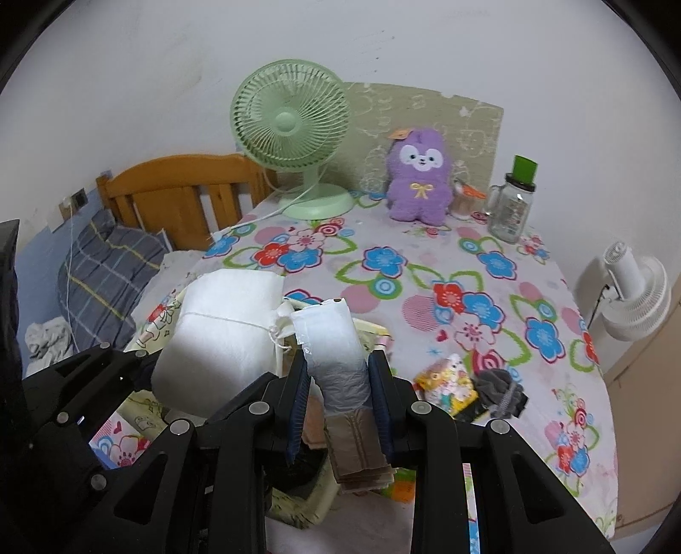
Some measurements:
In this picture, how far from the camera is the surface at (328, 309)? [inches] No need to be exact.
5 inches.
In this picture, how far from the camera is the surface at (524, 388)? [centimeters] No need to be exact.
24 centimeters.
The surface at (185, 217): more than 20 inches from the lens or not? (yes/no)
Yes.
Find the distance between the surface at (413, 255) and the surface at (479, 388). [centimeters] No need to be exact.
26 centimeters.
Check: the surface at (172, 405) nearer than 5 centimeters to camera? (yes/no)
No.
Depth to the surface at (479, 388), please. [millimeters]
224 millimeters.
